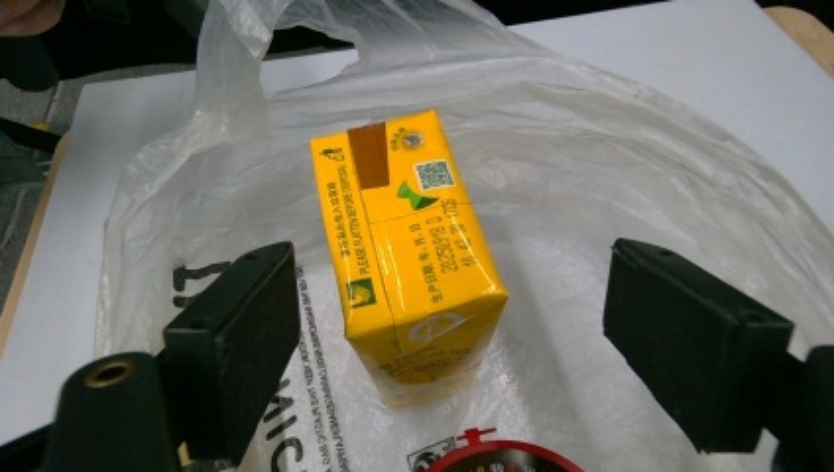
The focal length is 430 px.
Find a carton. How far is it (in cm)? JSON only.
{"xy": [410, 244], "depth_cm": 10.8}
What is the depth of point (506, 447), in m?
0.114
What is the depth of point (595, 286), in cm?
21.3
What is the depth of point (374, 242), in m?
0.109
